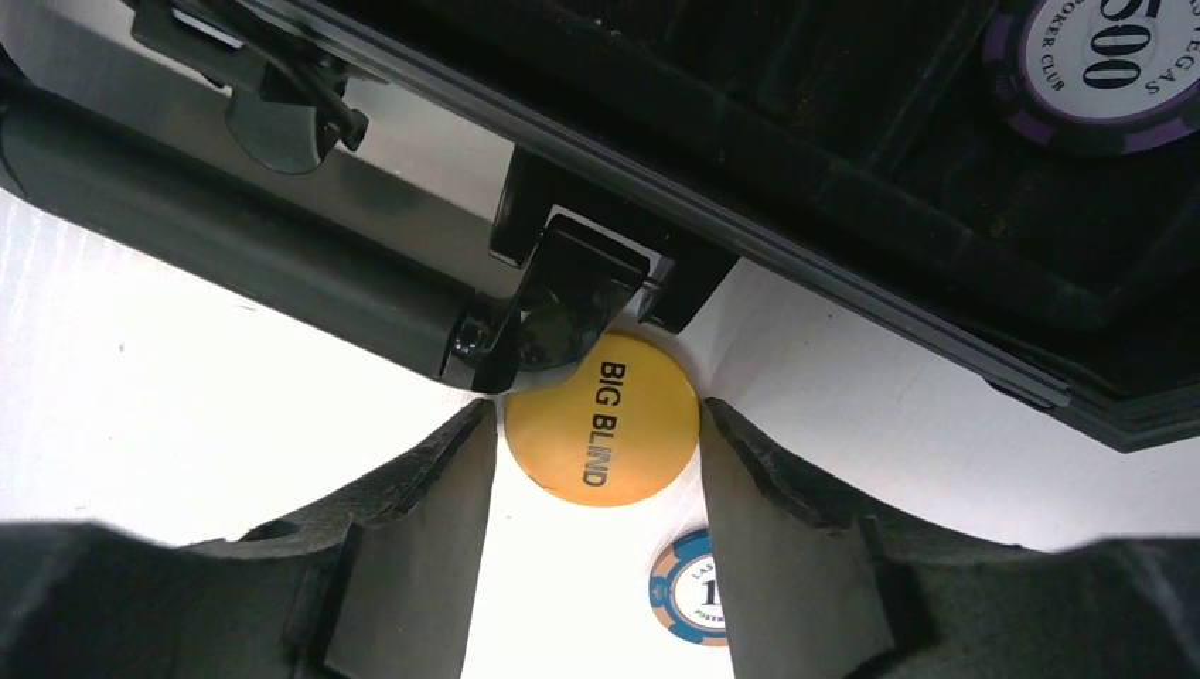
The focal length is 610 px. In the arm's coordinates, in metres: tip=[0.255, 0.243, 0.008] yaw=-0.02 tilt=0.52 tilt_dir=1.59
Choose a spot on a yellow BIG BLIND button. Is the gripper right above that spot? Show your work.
Yellow BIG BLIND button: at (602, 432)
Where the gripper would land: (598, 409)
Offset right in the image ~ 0.001 m
Offset up in the image ~ -0.006 m
Image right, in the arm's axes = (cos(yaw), sin(yaw)) = (cos(-0.02), sin(-0.02)) = (1.000, -0.020)
Image up, in the arm's axes = (-sin(yaw), cos(yaw)) = (0.020, 1.000)
Move = offset right * image right + offset up * image up = 0.001 * (1.000, -0.020) + (-0.006) * (0.020, 1.000) = (0.001, -0.006) m
Target = tip + move = (0.255, 0.243) + (0.001, -0.006) = (0.256, 0.237) m
Distance to move = sqrt(0.001**2 + (-0.006)**2) = 0.006 m
Lined up (within 0.02 m)? 0.006 < 0.02, so yes
